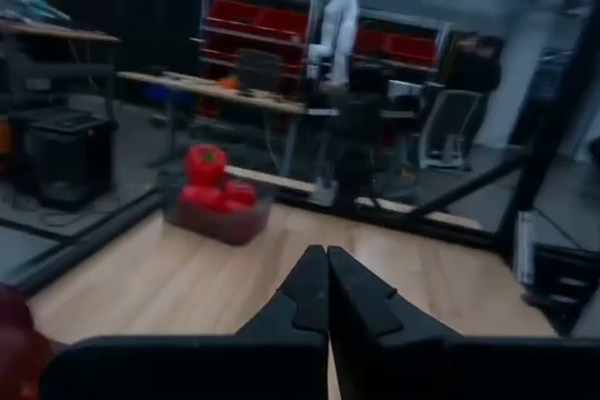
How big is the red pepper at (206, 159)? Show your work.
Real span: about 8.0 cm
Opposite edges: (206, 145), (206, 185)
Span in pixels = 185 - 145 = 40 px
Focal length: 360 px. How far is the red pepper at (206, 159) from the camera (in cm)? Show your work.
Depth = focal length * real span / span in pixels = 360 * 8.0 / 40 = 72.0 cm
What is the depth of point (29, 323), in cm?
30.2
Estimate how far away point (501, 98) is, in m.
4.253
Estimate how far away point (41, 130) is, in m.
2.099
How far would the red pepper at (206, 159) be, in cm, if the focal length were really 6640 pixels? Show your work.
Depth = focal length * real span / span in pixels = 6640 * 8.0 / 40 = 1328.0 cm
